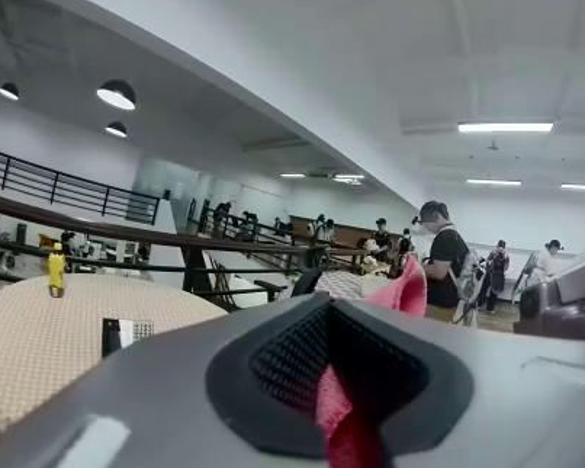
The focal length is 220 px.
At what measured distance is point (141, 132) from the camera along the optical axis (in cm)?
563.1

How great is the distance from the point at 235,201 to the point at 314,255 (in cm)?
738.5

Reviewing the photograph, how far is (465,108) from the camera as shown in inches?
112.16

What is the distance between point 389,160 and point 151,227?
23.301 feet

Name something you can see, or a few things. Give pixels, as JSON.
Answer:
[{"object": "cloth", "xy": [352, 439]}, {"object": "yellow bottle", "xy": [55, 269]}]

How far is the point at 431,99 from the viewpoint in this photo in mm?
3006

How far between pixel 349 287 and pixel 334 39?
3229 millimetres

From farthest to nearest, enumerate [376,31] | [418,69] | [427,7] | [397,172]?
[397,172] > [418,69] > [376,31] > [427,7]

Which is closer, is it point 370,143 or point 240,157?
point 370,143

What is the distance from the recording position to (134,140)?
5575 millimetres

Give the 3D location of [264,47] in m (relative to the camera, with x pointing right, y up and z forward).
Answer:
(-0.334, 1.744, 1.638)

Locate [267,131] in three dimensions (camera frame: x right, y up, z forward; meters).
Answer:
(-0.837, 3.117, 6.311)

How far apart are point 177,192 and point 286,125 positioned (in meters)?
6.914

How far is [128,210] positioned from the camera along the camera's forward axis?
649.6 cm

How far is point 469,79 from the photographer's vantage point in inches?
85.97

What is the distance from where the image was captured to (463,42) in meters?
1.634

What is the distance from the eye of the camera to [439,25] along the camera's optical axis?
61.56 inches

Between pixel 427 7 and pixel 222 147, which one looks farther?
pixel 222 147
